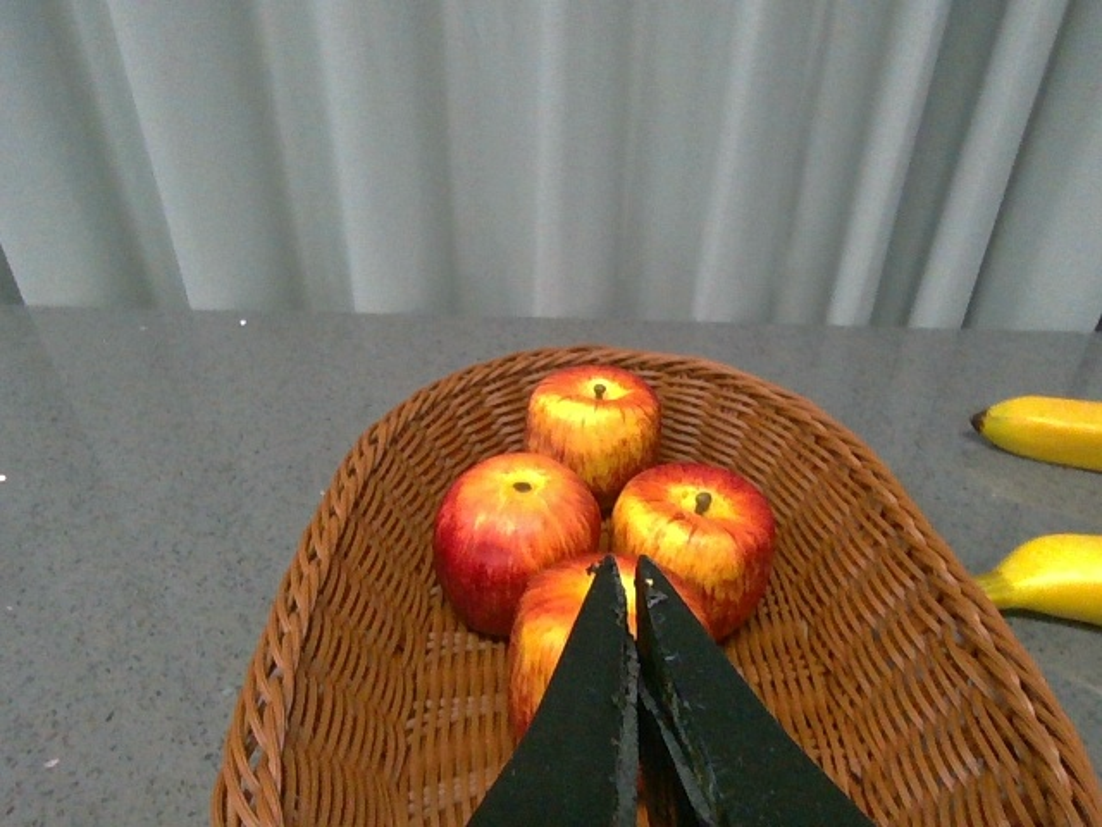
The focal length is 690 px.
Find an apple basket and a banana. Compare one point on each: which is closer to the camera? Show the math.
Apple basket: at (372, 719), depth ≈ 23.3 cm
Banana: at (1051, 429), depth ≈ 40.6 cm
Comparison: 23.3 < 40.6
Answer: apple basket
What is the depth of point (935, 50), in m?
0.48
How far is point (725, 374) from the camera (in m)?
0.37
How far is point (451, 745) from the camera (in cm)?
24.3
